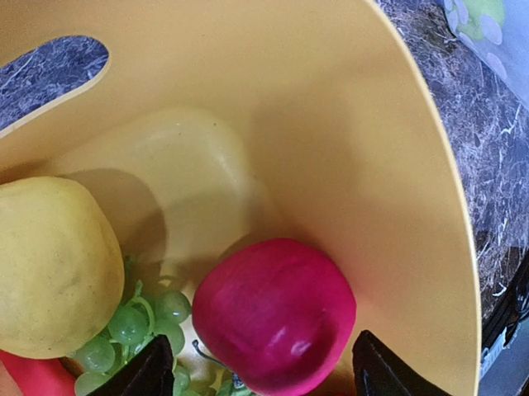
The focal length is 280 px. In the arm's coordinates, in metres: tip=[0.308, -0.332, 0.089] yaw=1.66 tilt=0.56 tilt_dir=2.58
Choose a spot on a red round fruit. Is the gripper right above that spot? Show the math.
Red round fruit: at (274, 308)
Going straight down, the gripper lands at: (264, 348)
Offset right in the picture ≈ 0.005 m
Offset up in the picture ≈ 0.015 m
Picture right, in the arm's axes = (cos(yaw), sin(yaw)) = (cos(1.66), sin(1.66)) = (-0.089, 0.996)
Picture up, in the arm's axes = (-sin(yaw), cos(yaw)) = (-0.996, -0.089)
Move = offset right * picture right + offset up * picture up = 0.005 * (-0.089, 0.996) + 0.015 * (-0.996, -0.089) = (-0.015, 0.004) m
Target = tip + move = (0.308, -0.332) + (-0.015, 0.004) = (0.293, -0.328) m
Length of the move = sqrt((-0.015)^2 + 0.004^2) = 0.016 m
Lined up (within 0.02 m)? 0.016 < 0.02, so yes
